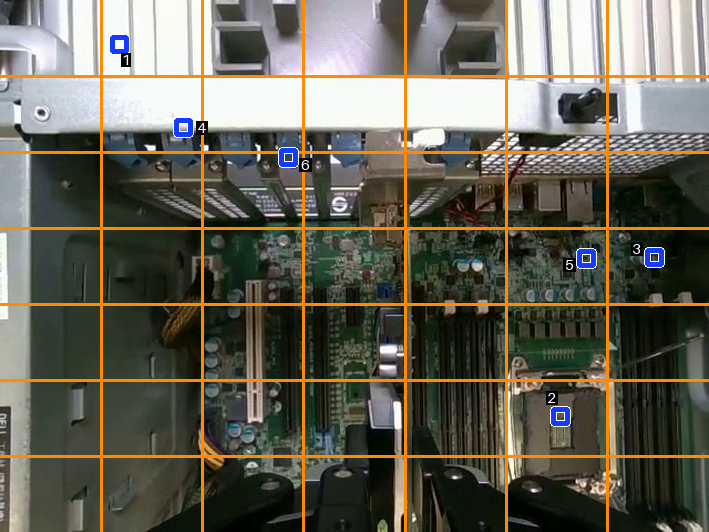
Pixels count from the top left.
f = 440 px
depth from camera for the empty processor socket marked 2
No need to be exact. Approx. 11 inches
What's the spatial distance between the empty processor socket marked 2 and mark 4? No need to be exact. Approx. 11 inches
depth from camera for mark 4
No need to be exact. Approx. 5 inches
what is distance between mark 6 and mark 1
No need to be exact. Approx. 9 inches
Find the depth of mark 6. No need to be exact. Approx. 6 inches
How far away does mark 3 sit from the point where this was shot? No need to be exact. Approx. 11 inches
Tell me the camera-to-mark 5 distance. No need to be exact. Approx. 12 inches
